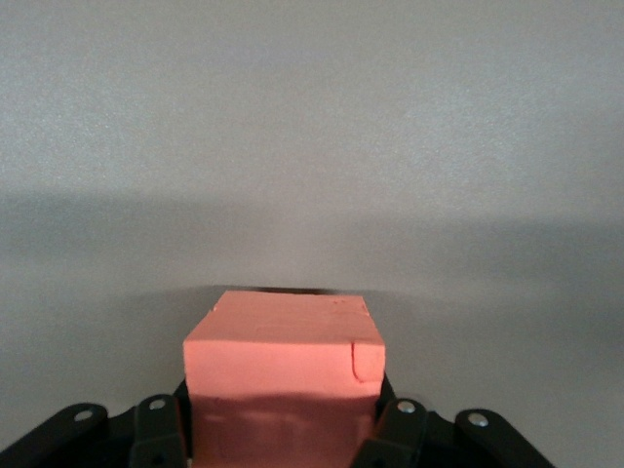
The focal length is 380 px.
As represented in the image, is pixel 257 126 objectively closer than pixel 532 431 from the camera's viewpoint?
Yes

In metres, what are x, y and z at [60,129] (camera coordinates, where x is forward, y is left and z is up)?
(0.175, 0.119, 0.051)

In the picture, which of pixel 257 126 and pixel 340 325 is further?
pixel 257 126

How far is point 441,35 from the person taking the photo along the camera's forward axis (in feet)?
0.586

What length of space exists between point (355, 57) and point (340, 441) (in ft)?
0.530

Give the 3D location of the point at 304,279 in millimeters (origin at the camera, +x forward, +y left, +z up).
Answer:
(192, 5, -21)

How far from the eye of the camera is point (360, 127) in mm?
183

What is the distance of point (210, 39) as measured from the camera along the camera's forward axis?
6.83 inches

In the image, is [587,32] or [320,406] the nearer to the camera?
[320,406]

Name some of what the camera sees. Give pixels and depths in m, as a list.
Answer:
- red block [282,379]: 0.115 m

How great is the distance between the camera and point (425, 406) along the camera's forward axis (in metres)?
0.205

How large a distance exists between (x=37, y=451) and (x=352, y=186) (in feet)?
0.491

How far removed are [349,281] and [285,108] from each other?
90mm

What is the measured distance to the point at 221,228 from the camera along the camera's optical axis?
186 mm

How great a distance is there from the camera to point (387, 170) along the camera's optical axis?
18.6cm

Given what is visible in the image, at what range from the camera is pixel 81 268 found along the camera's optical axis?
0.184 meters

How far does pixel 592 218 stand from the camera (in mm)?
196

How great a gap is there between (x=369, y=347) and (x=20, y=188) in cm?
17.7
